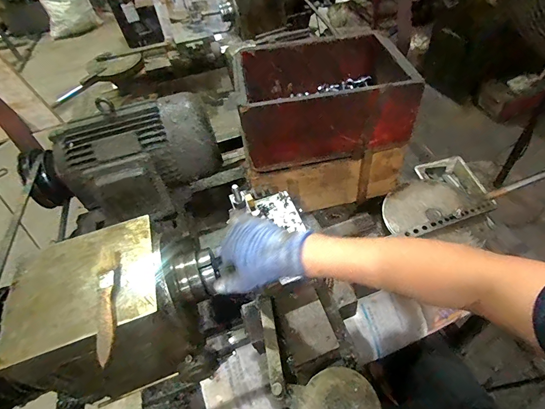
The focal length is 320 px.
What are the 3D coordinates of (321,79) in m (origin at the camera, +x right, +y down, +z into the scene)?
(0.126, -0.313, 0.794)

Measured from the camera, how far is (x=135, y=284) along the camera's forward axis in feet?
1.312

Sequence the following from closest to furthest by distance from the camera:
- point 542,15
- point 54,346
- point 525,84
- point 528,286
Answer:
point 528,286, point 54,346, point 542,15, point 525,84

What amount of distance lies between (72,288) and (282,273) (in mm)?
260

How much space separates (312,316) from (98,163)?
49.1 cm

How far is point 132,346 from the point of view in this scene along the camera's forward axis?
21.64 inches

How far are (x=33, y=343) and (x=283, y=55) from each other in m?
0.678

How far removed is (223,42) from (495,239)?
1.166 m

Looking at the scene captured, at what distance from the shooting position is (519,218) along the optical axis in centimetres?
139.3

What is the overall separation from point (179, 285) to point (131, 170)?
0.930 feet

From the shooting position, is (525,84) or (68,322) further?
(525,84)

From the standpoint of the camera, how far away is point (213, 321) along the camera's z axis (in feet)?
1.862

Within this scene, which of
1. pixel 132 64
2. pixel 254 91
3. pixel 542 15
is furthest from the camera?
pixel 542 15

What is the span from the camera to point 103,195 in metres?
0.636

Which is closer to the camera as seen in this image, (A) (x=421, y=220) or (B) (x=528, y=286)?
(B) (x=528, y=286)

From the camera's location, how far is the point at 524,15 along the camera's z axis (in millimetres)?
1759

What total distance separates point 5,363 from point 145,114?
1.539ft

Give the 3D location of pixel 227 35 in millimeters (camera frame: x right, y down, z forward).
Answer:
(-176, -682, 1314)

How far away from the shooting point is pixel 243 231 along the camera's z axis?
0.406 m

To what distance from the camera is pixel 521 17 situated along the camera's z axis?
1777 millimetres

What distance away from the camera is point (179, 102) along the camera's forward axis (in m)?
0.683

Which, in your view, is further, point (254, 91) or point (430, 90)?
point (430, 90)

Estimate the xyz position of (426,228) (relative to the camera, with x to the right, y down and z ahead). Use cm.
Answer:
(27.9, 4.4, 55.9)
